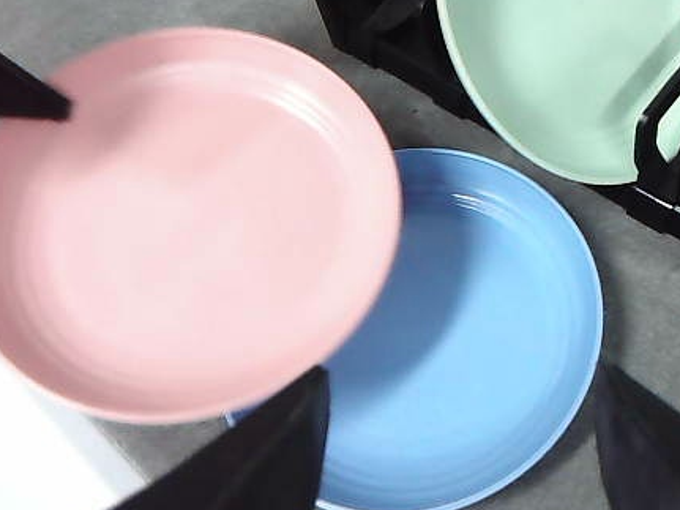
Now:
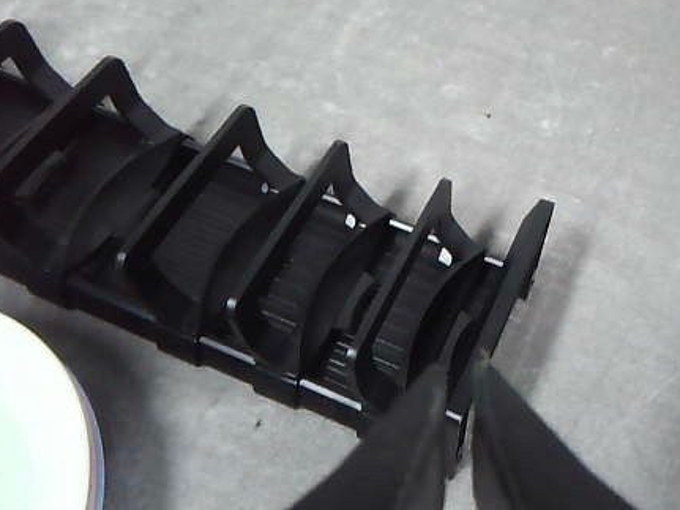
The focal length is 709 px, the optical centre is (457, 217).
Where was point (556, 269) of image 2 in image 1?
out of view
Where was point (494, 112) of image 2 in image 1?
out of view
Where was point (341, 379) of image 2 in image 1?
out of view
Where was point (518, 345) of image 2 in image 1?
out of view
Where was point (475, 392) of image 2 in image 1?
on the gripper
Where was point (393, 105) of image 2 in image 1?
out of view
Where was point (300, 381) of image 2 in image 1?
out of view
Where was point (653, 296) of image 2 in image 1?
out of view
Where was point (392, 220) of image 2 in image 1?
out of view
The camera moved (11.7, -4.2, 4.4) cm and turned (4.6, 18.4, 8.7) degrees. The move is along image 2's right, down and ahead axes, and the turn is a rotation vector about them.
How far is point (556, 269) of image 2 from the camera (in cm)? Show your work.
Match in image 1: out of view, so can't triangulate
Estimated depth ≈ 40.9 cm
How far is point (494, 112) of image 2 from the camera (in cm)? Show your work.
Match in image 1: out of view, so can't triangulate
Estimated depth ≈ 47.4 cm
